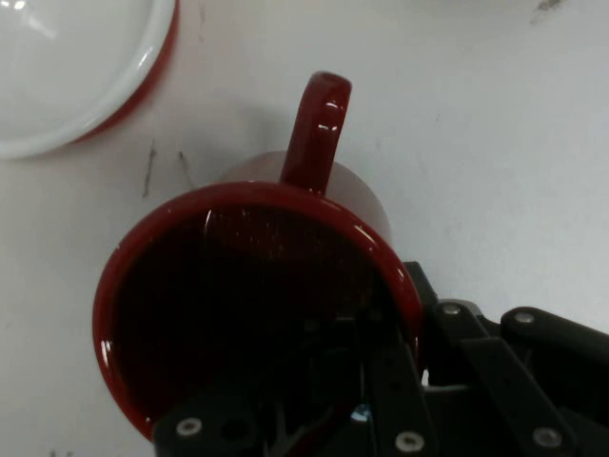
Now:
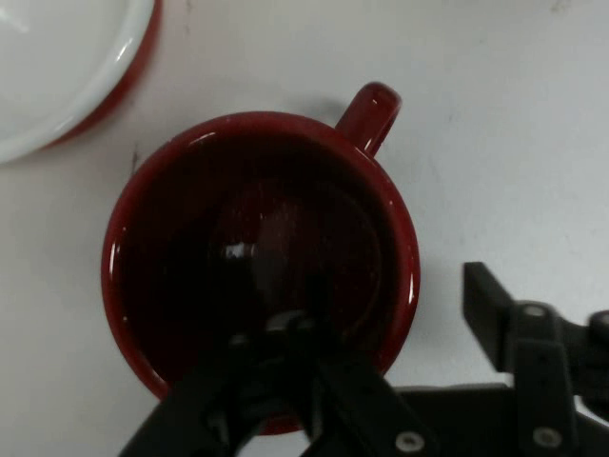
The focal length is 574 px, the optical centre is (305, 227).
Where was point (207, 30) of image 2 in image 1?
[219, 40]
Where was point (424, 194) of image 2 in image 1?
[413, 189]
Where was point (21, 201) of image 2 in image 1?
[49, 192]
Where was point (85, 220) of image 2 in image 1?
[106, 210]
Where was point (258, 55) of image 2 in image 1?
[264, 62]
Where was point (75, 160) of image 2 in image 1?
[98, 156]
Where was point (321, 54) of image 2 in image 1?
[321, 62]
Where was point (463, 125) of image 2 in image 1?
[449, 126]
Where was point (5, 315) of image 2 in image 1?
[32, 296]
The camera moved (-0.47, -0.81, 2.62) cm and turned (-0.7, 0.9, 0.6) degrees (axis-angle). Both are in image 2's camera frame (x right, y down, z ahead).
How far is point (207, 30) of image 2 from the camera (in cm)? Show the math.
Match in image 1: (219, 40)
Lens distortion: small
Without the rotation = (219, 40) rotated by (0.7, -0.9, -0.6) degrees = (207, 33)
Parallax in y = 33 − 30 = 3 px, too small to triangulate
Depth by eye ≈ 26.3 cm
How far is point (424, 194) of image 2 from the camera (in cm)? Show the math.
Match in image 1: (413, 189)
Lens distortion: small
Without the rotation = (413, 189) rotated by (0.7, -0.9, -0.6) degrees = (403, 181)
Parallax in x = 403 − 424 = -21 px
Pixels from centre = 403 − 305 = 98 px
Depth = (focal length × move right − pixels from centre × move ahead) ÷ parallax = (574 × (-0.47) − 98 × 2.62) ÷ (-21) = (-269.78 − 256.76) ÷ (-21) = -526.54 ÷ (-21) = 25.1 cm
